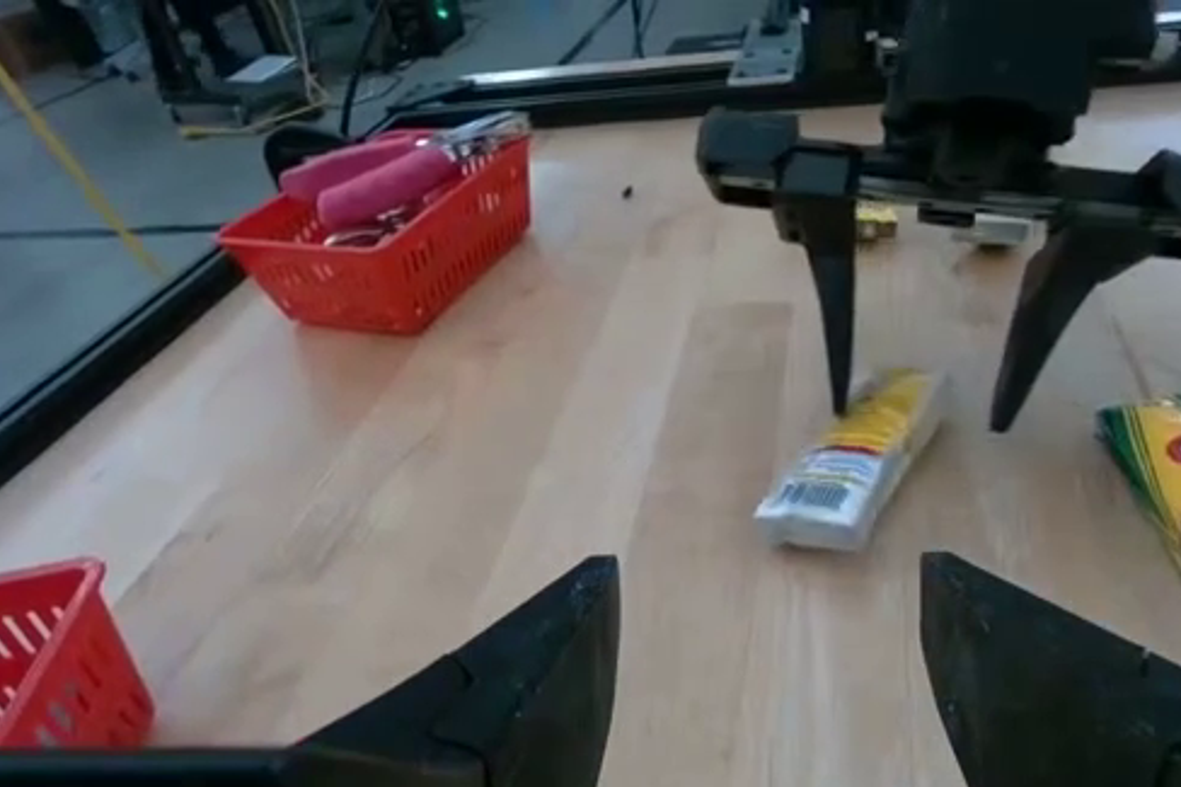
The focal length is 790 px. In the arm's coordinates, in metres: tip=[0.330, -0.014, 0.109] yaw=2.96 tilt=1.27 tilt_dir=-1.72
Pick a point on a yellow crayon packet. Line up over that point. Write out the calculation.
Yellow crayon packet: pixel (850, 456)
Spot straight below the gripper: below the image
Error right in the image ≈ 0.035 m
Error up in the image ≈ 0.132 m
Image right, in the arm's axes = (cos(yaw), sin(yaw)) = (cos(2.96), sin(2.96)) = (-0.984, 0.181)
Image up, in the arm's axes = (-sin(yaw), cos(yaw)) = (-0.181, -0.984)
Move = error right · image right + error up · image up = 0.035 · (-0.984, 0.181) + 0.132 · (-0.181, -0.984) = (-0.058, -0.124) m
New position = tip + move = (0.330, -0.014) + (-0.058, -0.124) = (0.272, -0.138) m
Distance to move = √((-0.058)² + (-0.124)²) = 0.137 m
Lined up to begin with (within 0.02 m)? 0.137 ≥ 0.02, so no
